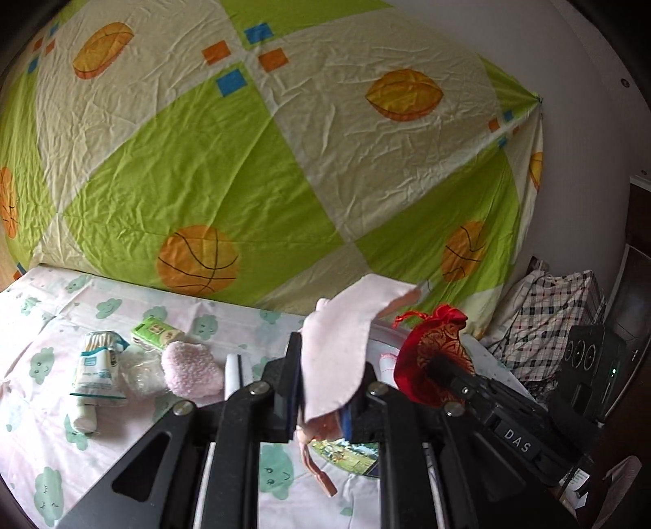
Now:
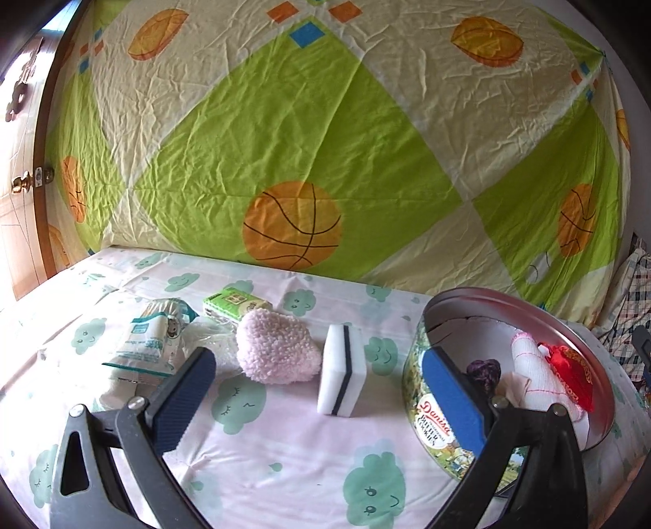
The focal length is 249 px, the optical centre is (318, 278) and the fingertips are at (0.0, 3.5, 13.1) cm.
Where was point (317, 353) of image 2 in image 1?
[220, 373]
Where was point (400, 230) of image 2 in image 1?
[288, 266]
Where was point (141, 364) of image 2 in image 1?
[99, 391]
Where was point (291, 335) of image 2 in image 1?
[201, 361]
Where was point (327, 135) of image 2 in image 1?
[231, 186]
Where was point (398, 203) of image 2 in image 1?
[287, 245]
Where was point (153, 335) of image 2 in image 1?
[103, 367]
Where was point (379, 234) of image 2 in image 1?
[270, 269]
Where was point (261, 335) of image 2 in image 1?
[180, 363]
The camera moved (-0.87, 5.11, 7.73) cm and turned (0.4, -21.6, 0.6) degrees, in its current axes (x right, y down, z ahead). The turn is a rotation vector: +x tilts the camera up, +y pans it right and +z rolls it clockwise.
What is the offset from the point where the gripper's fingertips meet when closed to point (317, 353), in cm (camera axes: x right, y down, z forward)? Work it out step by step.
In image 1: (220, 373)
Lens distortion: too large to triangulate
Estimated depth ~ 21.3 cm
Right of the camera ~ -0.1 cm
Down from the camera ~ 6.6 cm
From the fingertips = (right, down, depth) - fingertips = (-0.1, 6.6, 21.3) - (0.0, 3.5, 13.1) = (-0.1, 3.1, 8.2) cm
Between the fingers? no
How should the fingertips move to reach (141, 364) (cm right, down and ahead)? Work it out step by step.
In image 1: (99, 391)
Lens distortion: too large to triangulate
Estimated depth ~ 15.1 cm
Right of the camera ~ -13.9 cm
Down from the camera ~ 6.8 cm
From the fingertips = (right, down, depth) - fingertips = (-13.9, 6.8, 15.1) - (0.0, 3.5, 13.1) = (-13.9, 3.3, 2.0) cm
Between the fingers? no
